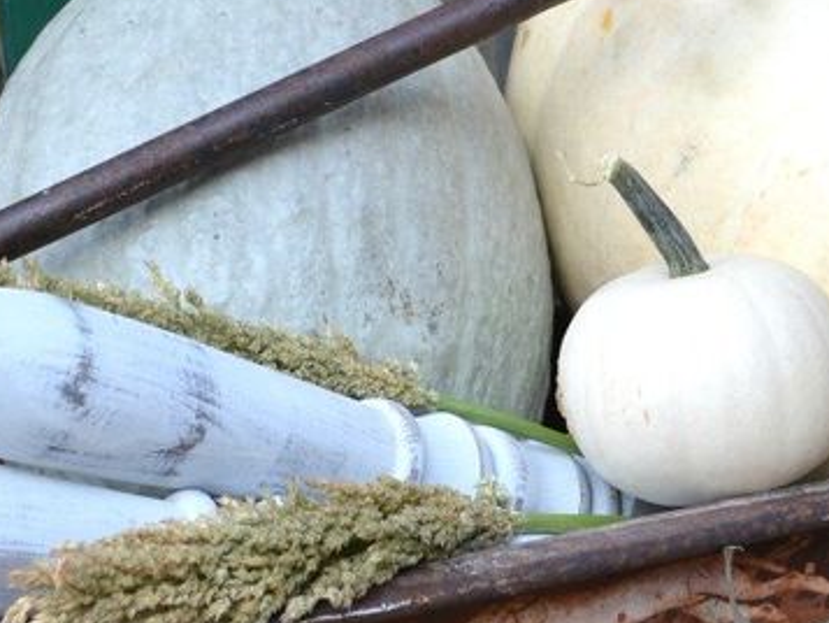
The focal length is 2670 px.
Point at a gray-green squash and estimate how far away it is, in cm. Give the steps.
Location: (312, 198)
Edges: (49, 26), (549, 301)
Size in pixels = sqrt((549 - 49)**2 + (301 - 26)**2) = 571 px
Physical size ~ 27.8 cm
Depth = focal length * physical size / size in pixels = 2670 * 27.8 / 571 = 130.0 cm
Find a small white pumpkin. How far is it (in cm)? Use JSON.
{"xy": [704, 368], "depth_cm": 117.4}
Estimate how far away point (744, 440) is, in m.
1.182
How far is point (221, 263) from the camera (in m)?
1.250
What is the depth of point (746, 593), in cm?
118.1
